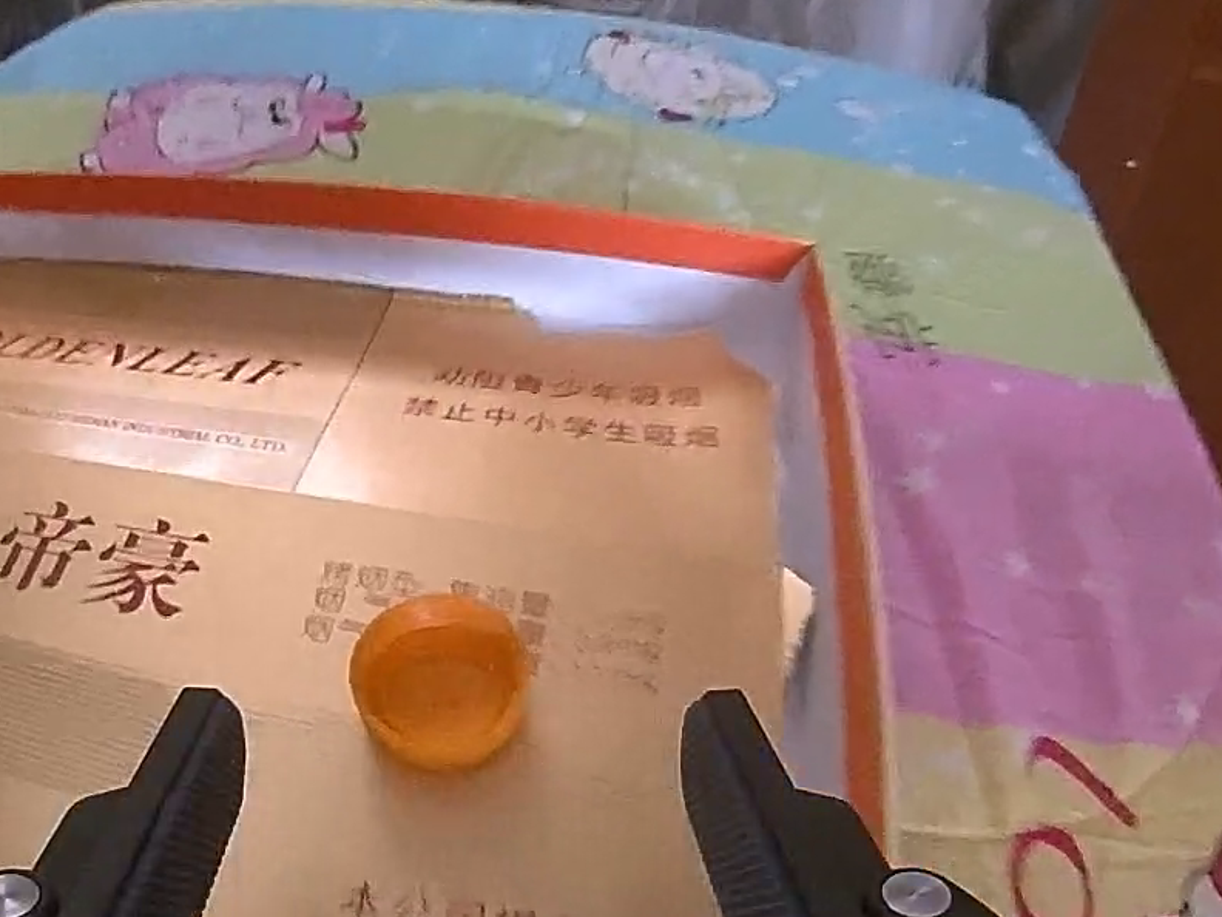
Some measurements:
How much is the width of the orange cap at <440, 669>? Use a full sentence. -> The breadth of the orange cap at <440, 669> is about 3.0 centimetres.
Range to the orange cap at <440, 669>? Use a full sentence. -> The camera is separated from the orange cap at <440, 669> by 16.3 centimetres.
